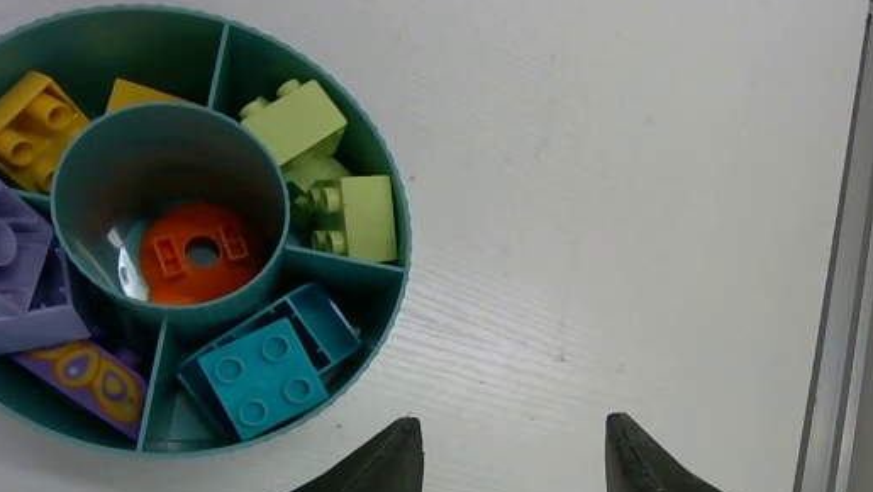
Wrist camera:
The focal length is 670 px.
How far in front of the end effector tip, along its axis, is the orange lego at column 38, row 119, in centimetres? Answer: Around 10.9 centimetres forward.
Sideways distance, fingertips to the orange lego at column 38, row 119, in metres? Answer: Around 0.152 metres to the left.
